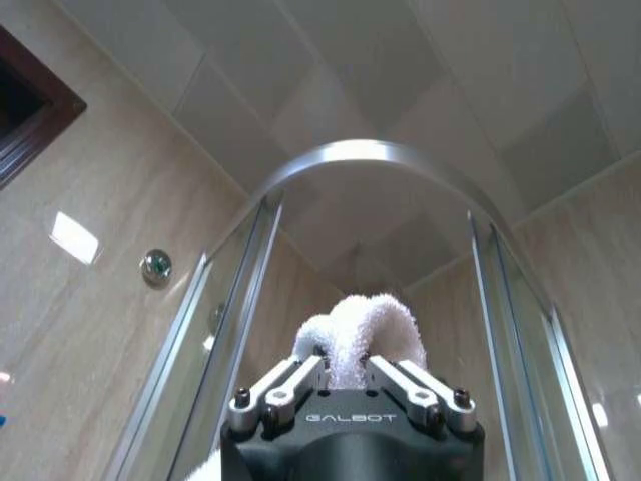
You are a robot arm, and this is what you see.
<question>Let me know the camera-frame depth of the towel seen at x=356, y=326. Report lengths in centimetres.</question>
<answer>Its depth is about 18.2 cm.</answer>
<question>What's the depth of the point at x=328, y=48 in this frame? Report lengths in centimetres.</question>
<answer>It's about 108.1 cm away.</answer>
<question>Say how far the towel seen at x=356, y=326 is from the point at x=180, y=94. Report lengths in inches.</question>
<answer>It's about 51.6 in.</answer>
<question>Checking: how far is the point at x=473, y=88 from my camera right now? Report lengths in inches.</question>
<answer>It's about 41.6 in away.</answer>
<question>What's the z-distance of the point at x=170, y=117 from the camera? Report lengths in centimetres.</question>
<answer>About 132.1 cm from the camera.</answer>
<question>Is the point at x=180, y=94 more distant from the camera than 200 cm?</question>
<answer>No.</answer>
